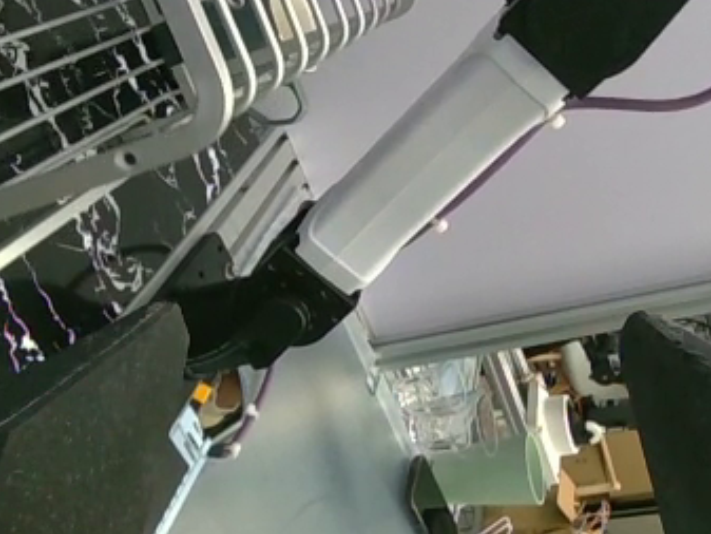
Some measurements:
the surface at (x=564, y=307) camera depth ... 89.0 centimeters.
depth separation the surface at (x=93, y=511) to the surface at (x=218, y=224) ... 60.1 centimeters.
additional distance the surface at (x=412, y=391) beyond the surface at (x=34, y=153) ... 49.3 centimeters.
the surface at (x=532, y=155) distance from lens ... 80.5 centimeters.
the surface at (x=258, y=410) distance to camera ... 69.6 centimeters.
